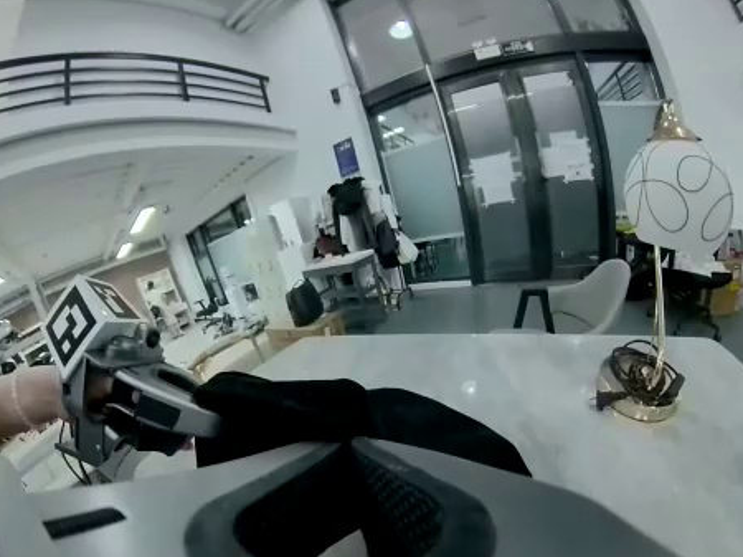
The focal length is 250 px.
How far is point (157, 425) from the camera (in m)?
0.163
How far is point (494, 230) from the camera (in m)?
2.619
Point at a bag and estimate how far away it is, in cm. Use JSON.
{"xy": [302, 299], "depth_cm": 226.9}
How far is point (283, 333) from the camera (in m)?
2.486
